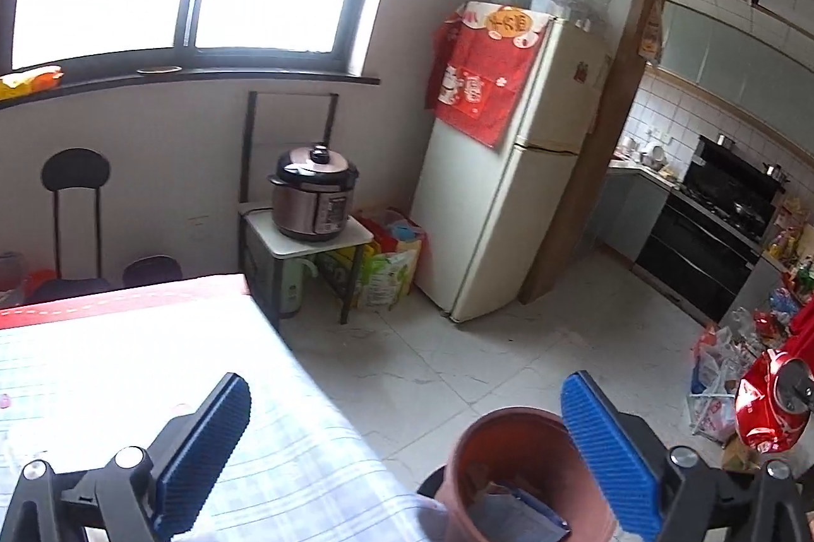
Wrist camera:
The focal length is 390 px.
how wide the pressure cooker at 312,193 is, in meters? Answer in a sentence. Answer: The width across the pressure cooker at 312,193 works out to 0.270m.
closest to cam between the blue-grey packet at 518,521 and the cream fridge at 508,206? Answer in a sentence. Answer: Of the cream fridge at 508,206 and the blue-grey packet at 518,521, the one nearer the lens is the blue-grey packet.
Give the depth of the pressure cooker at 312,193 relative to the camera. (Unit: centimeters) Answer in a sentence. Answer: Measured from the camera, the pressure cooker at 312,193 is 114.2cm away.
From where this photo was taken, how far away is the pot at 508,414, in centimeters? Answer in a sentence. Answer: The depth of the pot at 508,414 is 51.1cm.
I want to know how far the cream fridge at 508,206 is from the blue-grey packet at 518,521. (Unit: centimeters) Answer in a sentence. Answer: The cream fridge at 508,206 and the blue-grey packet at 518,521 sit about 119.2cm from each other.
